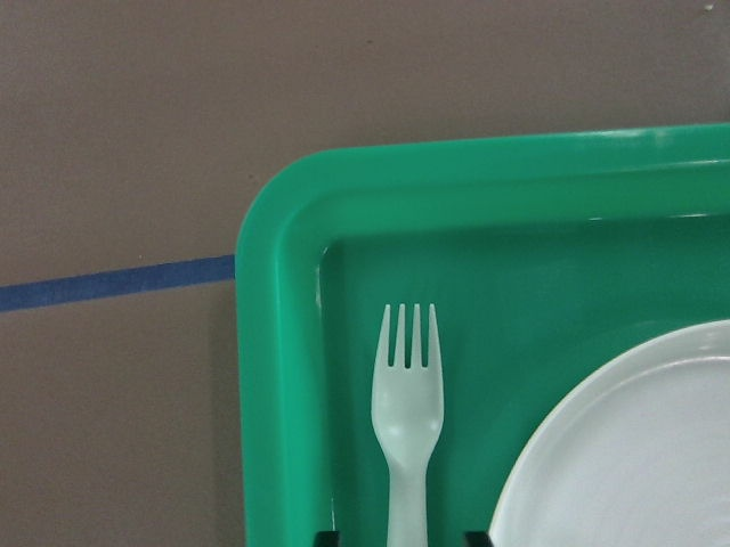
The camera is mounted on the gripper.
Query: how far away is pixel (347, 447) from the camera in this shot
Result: 0.194 metres.
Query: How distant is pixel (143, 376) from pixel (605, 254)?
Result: 0.181 metres.
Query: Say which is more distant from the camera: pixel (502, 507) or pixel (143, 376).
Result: Pixel (143, 376).
